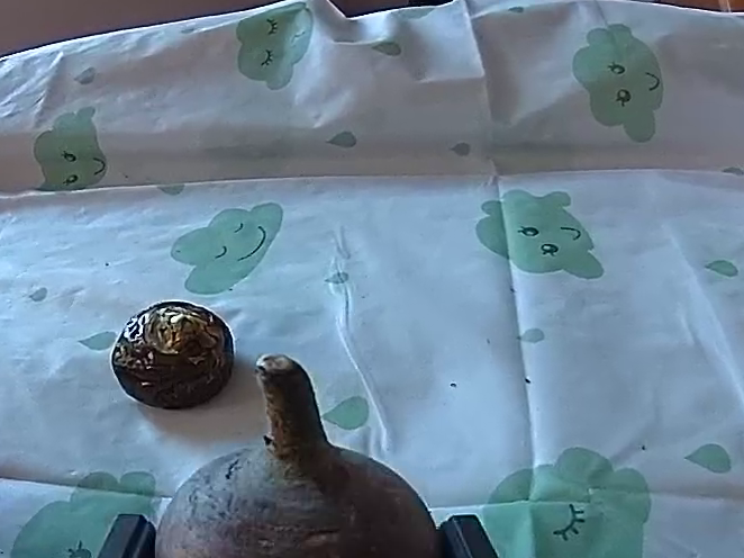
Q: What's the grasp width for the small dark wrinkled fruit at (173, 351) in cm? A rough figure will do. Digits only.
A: 4
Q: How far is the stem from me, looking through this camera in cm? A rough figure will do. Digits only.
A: 10
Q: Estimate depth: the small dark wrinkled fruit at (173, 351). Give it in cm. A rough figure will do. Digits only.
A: 20
